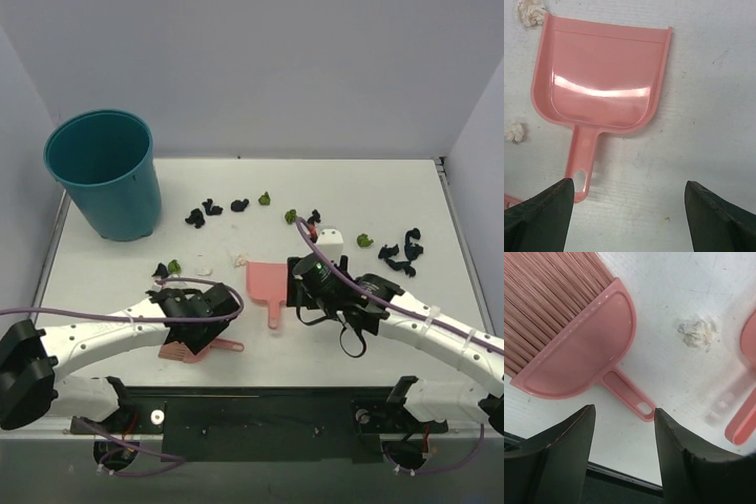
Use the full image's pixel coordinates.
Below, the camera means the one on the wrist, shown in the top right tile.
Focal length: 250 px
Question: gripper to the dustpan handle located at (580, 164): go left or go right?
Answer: Pretty sure it's left.

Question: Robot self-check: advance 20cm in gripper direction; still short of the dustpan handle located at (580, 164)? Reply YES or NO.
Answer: NO

